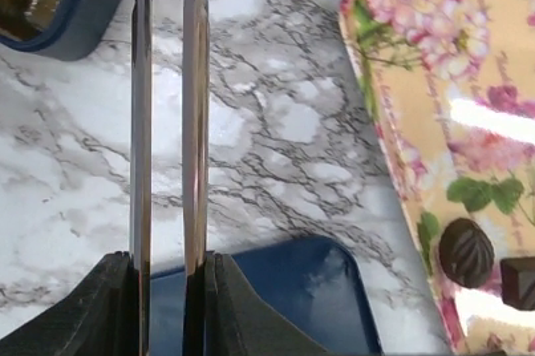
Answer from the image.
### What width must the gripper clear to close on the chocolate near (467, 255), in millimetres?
Approx. 31 millimetres.

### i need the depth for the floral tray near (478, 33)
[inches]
Approx. 10.2 inches.

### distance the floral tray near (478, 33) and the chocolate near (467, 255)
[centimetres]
Approx. 11.2 centimetres.

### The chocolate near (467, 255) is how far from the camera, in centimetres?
Approx. 26.3 centimetres.

